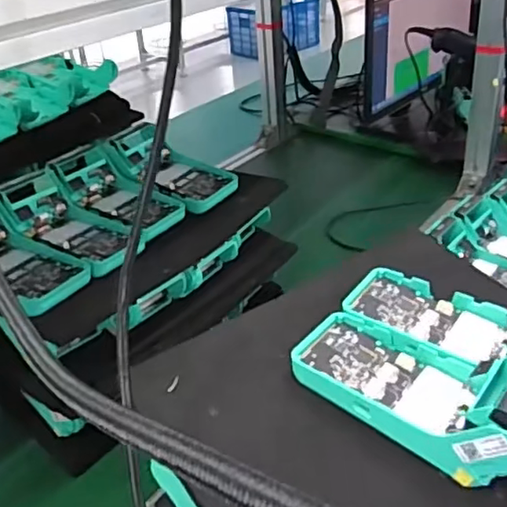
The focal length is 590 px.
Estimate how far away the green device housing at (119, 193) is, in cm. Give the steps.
Edge pixels: (66, 155), (163, 233)
True size ~ 14.9 cm
Apparent size = sqrt((163 - 66)**2 + (233 - 155)**2) = 124 px
Depth = focal length * true size / apparent size = 590 * 14.9 / 124 = 70.9 cm
